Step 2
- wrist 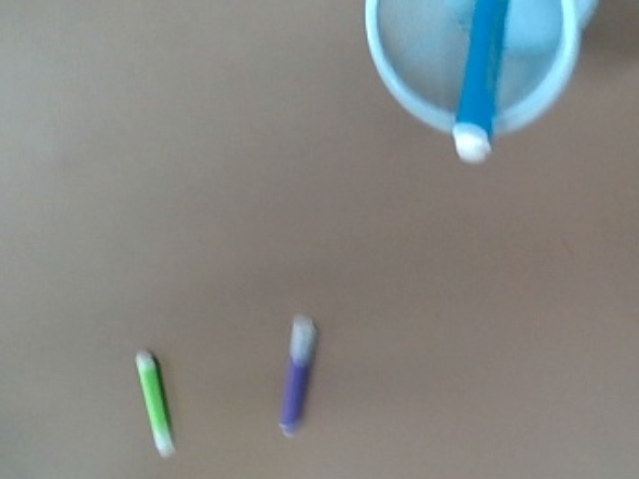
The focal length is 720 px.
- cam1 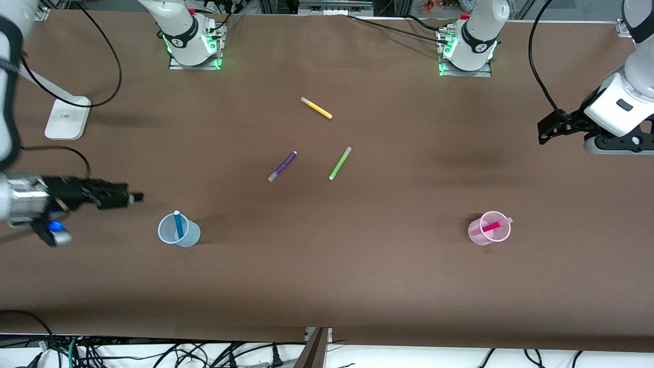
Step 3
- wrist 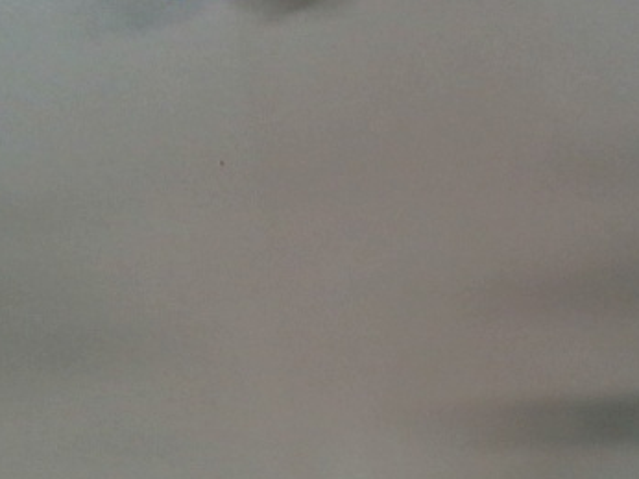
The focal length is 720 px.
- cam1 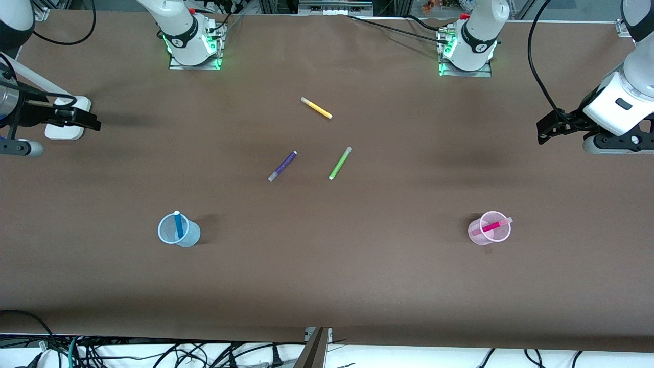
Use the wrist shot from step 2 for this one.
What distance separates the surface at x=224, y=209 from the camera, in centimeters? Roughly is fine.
55cm.
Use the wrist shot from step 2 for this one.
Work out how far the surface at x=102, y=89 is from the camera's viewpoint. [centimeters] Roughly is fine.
The depth is 54cm.
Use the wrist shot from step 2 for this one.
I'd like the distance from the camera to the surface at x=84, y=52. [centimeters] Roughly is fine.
Roughly 53cm.
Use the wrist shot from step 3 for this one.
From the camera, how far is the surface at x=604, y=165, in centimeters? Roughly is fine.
Close to 51cm.
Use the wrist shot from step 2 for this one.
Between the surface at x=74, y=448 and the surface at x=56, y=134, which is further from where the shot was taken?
The surface at x=74, y=448, it's more distant.
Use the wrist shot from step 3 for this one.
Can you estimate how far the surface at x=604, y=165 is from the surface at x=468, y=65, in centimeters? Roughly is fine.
Straight line: 12cm.
